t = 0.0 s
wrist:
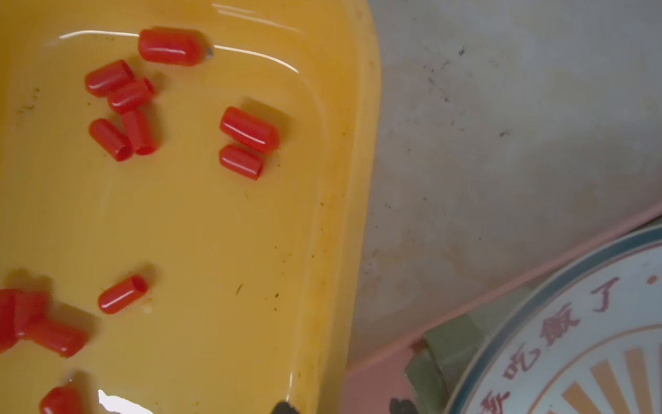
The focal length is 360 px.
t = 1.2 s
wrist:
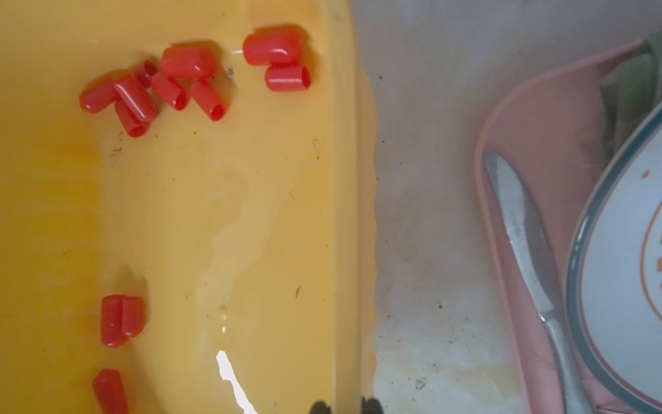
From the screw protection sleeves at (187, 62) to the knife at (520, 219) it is 0.167 metres.
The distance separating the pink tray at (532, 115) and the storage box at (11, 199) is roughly 0.219 metres.
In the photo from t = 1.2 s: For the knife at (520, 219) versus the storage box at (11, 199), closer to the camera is the storage box.
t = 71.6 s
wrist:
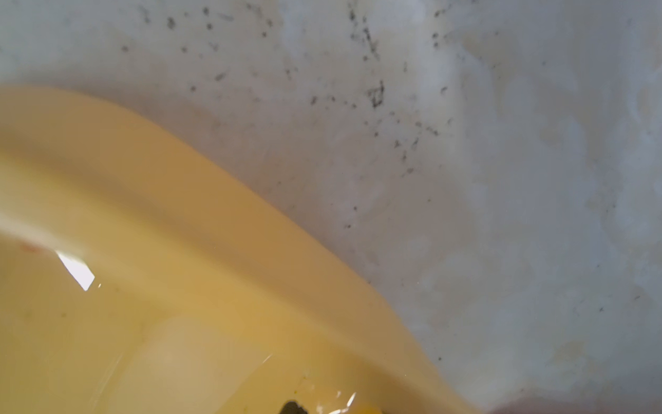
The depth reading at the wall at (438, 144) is 0.106 metres.
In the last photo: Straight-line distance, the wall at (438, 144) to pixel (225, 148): 0.062 metres.
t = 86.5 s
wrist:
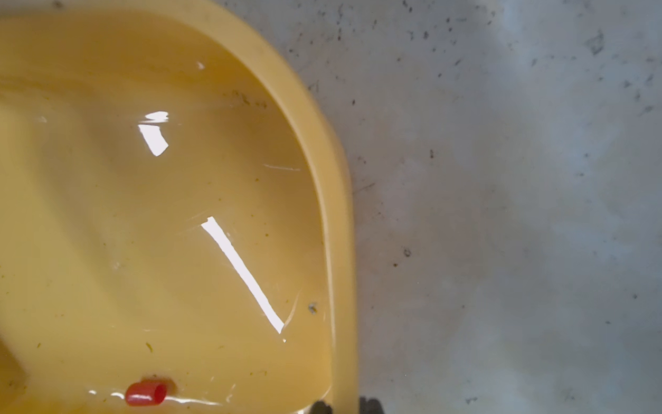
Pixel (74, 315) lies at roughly 0.181 metres from the camera.
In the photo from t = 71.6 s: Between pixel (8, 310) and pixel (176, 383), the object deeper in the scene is pixel (176, 383).
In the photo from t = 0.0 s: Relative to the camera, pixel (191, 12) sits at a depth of 0.154 metres.
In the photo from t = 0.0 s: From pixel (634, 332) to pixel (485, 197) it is 0.072 metres.
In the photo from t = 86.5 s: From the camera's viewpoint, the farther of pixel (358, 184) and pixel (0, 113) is pixel (0, 113).
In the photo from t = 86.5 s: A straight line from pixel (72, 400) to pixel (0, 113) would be 0.133 metres long.
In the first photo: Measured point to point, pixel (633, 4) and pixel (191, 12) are 0.203 metres apart.
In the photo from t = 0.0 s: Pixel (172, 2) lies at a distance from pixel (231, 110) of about 0.047 metres.
